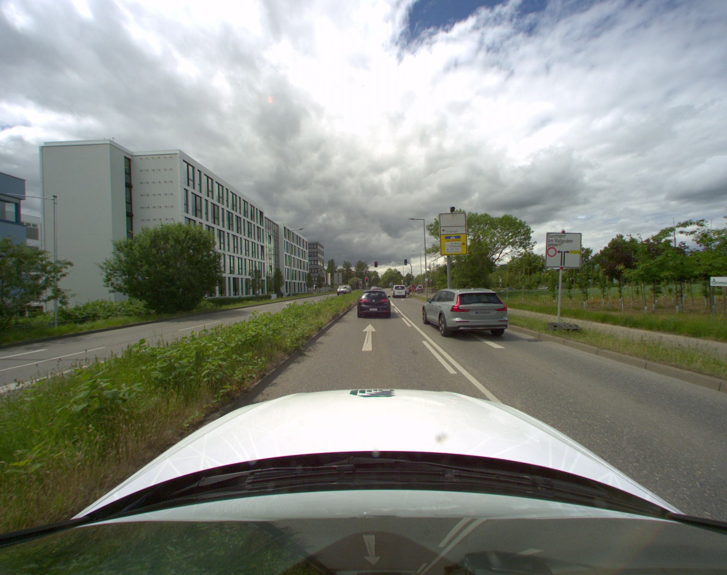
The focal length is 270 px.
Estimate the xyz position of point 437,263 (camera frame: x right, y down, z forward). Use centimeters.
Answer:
(979, -317, 3879)

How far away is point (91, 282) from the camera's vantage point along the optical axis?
3044 cm

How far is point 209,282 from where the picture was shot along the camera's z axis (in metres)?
19.2

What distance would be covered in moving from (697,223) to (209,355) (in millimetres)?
23300

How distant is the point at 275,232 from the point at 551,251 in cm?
6918

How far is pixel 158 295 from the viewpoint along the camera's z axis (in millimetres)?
17042

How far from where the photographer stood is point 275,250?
228ft

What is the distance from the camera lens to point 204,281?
17941 mm

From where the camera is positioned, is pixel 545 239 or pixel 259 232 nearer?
pixel 545 239

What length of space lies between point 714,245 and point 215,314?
31.7 meters

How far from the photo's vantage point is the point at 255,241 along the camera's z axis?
2101 inches

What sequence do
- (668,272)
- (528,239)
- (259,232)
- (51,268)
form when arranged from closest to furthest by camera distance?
1. (51,268)
2. (668,272)
3. (528,239)
4. (259,232)

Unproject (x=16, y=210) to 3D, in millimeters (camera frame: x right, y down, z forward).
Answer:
(-23887, -5033, 18466)

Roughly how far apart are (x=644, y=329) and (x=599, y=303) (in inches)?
727

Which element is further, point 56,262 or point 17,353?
point 56,262

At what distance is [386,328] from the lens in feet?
33.6

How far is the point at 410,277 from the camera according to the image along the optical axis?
46484mm

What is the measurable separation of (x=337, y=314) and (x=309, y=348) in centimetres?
679

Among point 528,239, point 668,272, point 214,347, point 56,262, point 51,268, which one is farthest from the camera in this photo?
point 528,239

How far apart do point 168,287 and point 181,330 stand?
22.7ft

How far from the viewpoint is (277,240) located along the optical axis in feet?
228

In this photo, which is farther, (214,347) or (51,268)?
(51,268)

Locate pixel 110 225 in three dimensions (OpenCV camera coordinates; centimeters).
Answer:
(-2882, -662, 3043)
